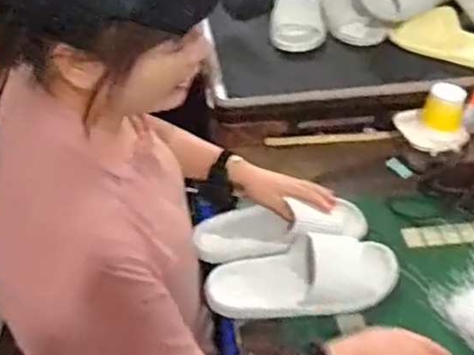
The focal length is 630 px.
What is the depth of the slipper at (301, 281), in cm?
95.5
